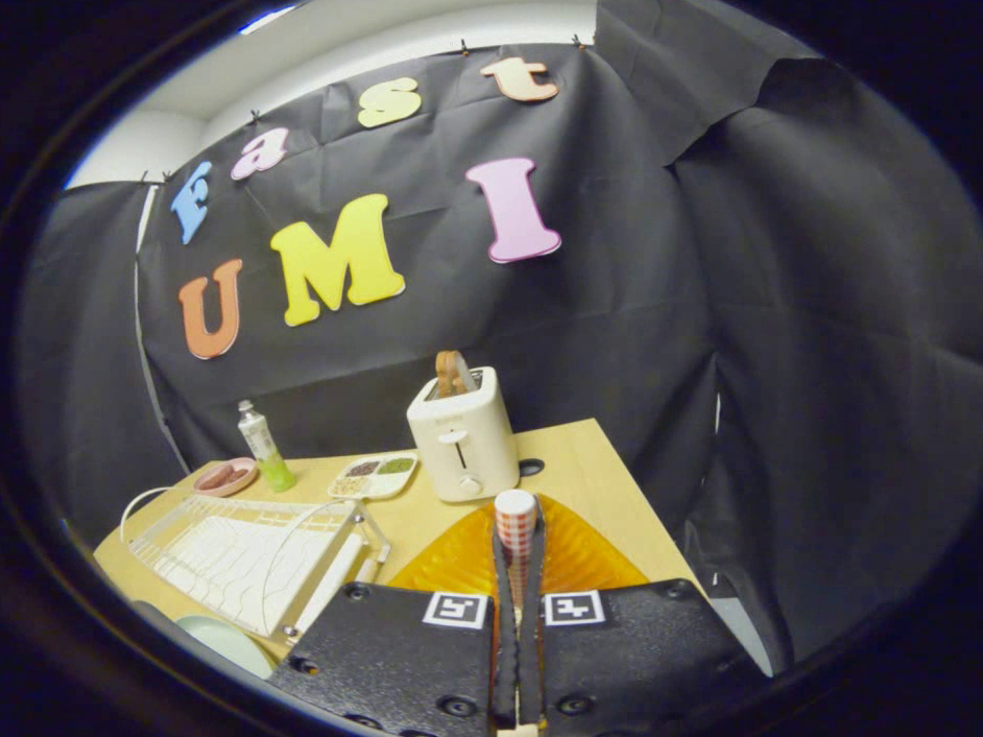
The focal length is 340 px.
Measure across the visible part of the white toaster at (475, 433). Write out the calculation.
Physical span: about 12.8 cm
Endpoints: (418, 450), (509, 424)
Span in pixels = sqrt((509 - 418)^2 + (450 - 424)^2) = 95 px
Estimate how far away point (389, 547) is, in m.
0.337
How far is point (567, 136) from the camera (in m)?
0.657
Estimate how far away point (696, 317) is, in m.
0.740
